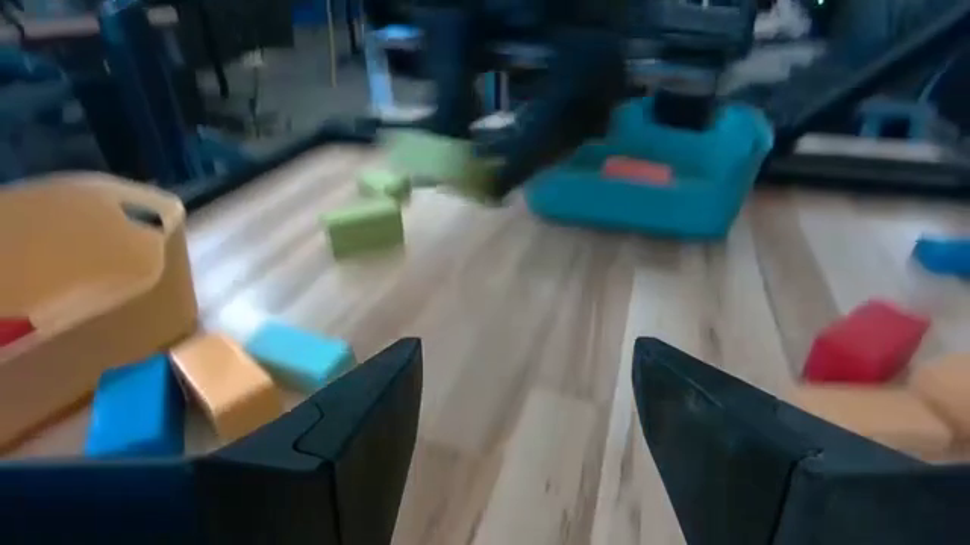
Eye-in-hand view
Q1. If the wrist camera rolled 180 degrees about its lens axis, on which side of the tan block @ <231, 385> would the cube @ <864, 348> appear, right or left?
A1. left

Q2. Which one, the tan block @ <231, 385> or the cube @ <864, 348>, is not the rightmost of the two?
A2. the tan block

